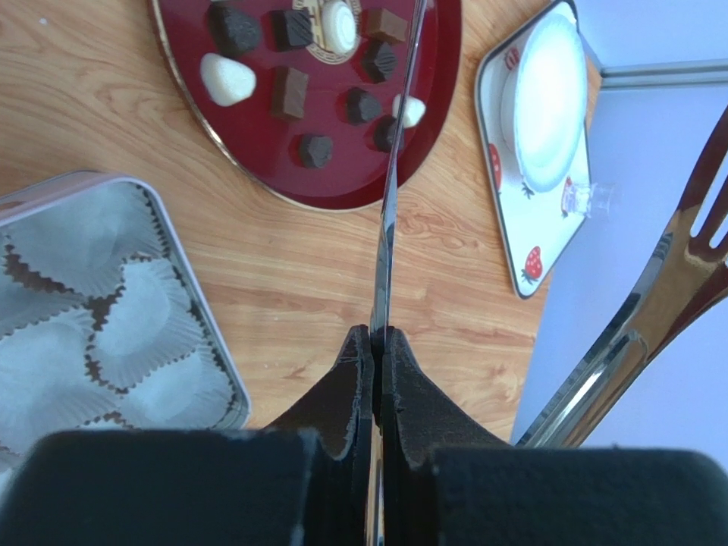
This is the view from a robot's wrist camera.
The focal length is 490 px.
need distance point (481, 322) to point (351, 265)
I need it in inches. 11.0 in
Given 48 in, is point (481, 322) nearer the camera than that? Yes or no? Yes
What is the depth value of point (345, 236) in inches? 17.7 in
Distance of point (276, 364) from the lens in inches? 16.5 in
